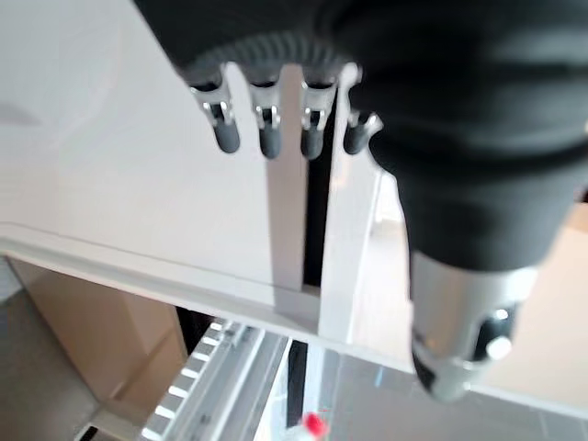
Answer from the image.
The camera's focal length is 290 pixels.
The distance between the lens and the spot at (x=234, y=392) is forty centimetres.
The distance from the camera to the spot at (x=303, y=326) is thirty-eight centimetres.
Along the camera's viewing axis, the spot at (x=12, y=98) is thirty-nine centimetres out.
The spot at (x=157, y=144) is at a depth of thirty-four centimetres.
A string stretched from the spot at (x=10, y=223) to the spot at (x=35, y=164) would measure nineteen centimetres.
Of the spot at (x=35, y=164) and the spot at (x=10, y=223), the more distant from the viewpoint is the spot at (x=10, y=223).
